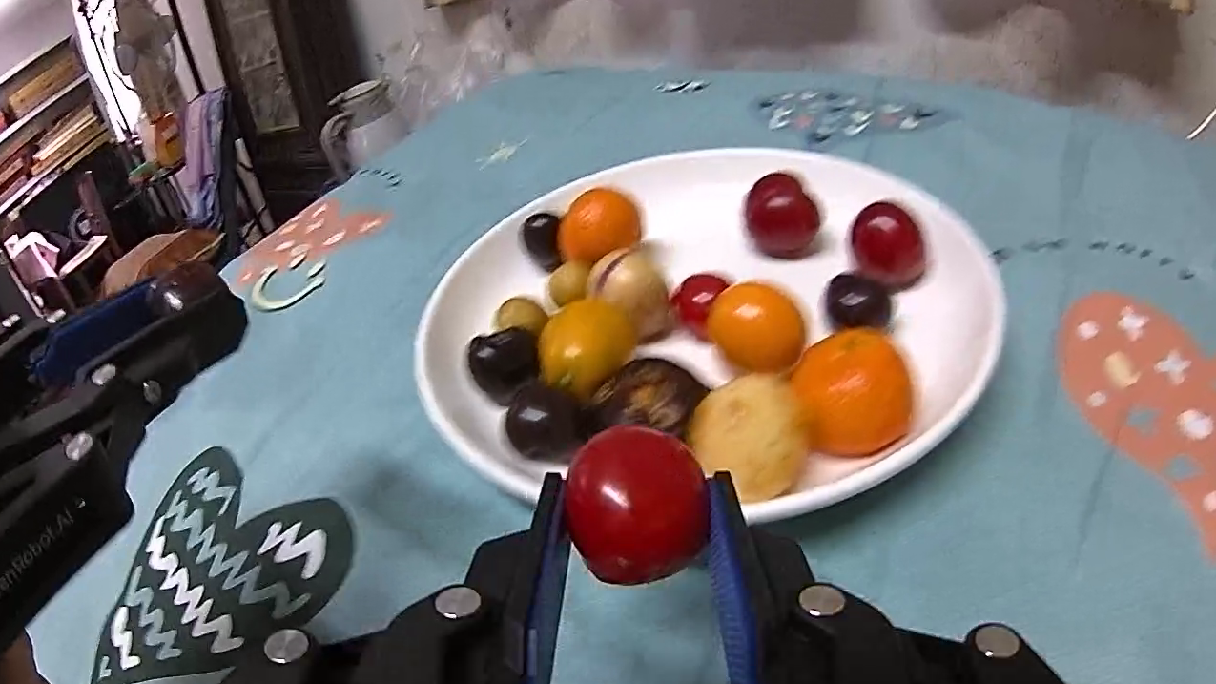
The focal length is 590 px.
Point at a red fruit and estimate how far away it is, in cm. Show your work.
Position in the image: (636, 492)
Edge pixels: (636, 426), (636, 583)
Size in the image = 583 - 426 = 157 px
Real size: about 3.1 cm
Depth = focal length * real size / size in the image = 590 * 3.1 / 157 = 11.6 cm
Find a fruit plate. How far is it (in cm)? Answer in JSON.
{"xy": [948, 320], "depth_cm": 22.8}
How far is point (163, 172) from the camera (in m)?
1.965
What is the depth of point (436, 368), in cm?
23.7
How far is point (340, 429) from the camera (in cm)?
25.6
